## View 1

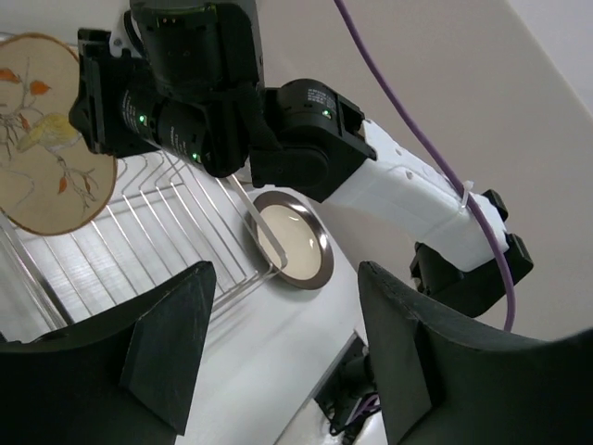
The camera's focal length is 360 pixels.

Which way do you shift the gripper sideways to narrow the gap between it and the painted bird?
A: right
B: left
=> B
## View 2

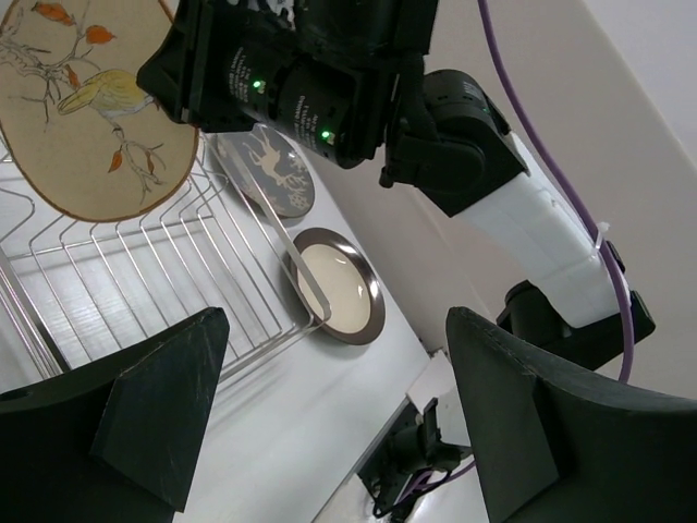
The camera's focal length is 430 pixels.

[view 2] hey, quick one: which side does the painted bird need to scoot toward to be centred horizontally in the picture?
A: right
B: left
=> A
